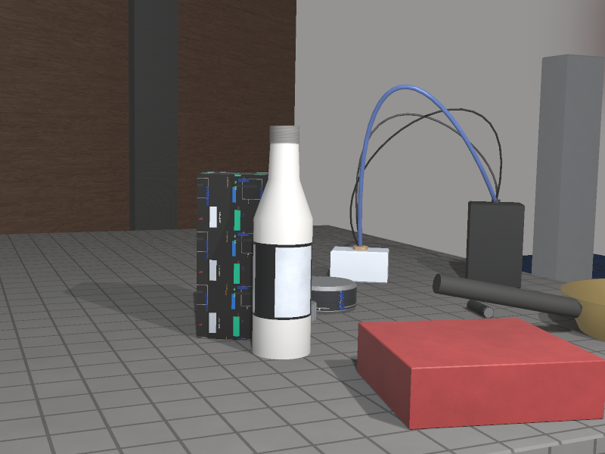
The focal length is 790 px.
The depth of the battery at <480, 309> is 99.5 cm.
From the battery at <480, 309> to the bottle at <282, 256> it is 33.8 cm.
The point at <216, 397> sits 66.5 cm from the camera.
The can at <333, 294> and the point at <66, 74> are 299.7 cm apart.
